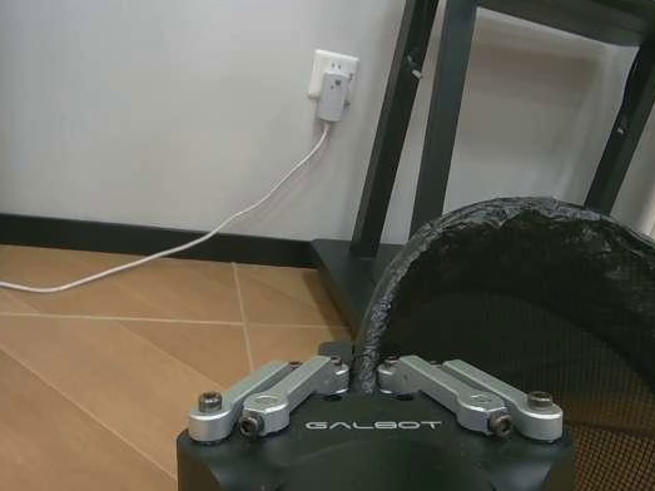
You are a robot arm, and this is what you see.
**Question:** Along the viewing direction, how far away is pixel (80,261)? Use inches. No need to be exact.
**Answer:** about 35in

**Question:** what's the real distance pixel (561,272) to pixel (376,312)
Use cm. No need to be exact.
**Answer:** about 12cm

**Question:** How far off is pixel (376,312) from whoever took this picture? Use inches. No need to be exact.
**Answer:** about 8in

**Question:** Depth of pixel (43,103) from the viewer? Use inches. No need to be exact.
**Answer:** about 32in

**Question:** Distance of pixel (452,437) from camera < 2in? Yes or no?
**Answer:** no

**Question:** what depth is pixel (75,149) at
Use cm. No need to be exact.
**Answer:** about 85cm

